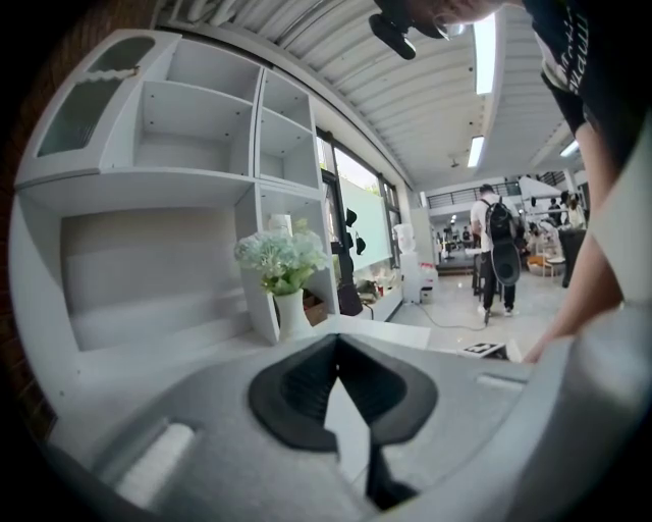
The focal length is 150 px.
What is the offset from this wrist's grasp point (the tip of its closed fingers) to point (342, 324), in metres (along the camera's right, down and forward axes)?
(0.031, 0.180, 0.402)

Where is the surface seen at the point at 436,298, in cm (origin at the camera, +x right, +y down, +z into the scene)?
(168.1, 64.0, 214.6)

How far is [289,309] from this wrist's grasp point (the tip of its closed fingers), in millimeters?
186

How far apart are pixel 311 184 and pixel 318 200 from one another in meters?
0.10

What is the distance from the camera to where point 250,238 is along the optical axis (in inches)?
7.67

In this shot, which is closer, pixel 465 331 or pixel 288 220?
pixel 288 220

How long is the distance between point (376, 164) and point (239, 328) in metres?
3.02

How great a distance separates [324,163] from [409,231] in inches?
61.58

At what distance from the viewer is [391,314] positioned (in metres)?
1.86

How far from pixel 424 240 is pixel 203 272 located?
12.202ft

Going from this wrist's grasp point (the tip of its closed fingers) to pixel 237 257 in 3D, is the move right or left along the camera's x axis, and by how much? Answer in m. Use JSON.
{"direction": "left", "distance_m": 0.132}

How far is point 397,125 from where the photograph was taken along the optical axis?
1758 millimetres

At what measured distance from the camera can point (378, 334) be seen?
42.0cm

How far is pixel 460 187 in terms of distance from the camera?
334.5 centimetres

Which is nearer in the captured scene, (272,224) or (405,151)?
(272,224)

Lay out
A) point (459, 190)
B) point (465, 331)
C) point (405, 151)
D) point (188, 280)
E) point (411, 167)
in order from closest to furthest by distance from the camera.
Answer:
1. point (188, 280)
2. point (465, 331)
3. point (405, 151)
4. point (411, 167)
5. point (459, 190)

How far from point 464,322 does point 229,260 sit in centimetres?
216.7

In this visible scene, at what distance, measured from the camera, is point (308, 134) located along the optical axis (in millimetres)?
567

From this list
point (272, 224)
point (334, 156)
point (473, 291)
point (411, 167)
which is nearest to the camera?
point (272, 224)

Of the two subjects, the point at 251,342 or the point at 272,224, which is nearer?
the point at 251,342

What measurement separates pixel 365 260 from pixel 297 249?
1946mm

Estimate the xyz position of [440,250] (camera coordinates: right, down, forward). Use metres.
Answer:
(3.198, -0.240, 3.960)

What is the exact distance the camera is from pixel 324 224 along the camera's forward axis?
588 mm

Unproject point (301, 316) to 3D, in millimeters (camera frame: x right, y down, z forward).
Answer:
(-58, 110, 277)

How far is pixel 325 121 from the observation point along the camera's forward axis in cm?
141.5

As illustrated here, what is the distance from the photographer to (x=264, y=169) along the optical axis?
65.1cm

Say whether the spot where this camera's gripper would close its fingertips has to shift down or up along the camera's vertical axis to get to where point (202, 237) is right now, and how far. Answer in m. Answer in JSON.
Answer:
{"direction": "up", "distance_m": 0.136}
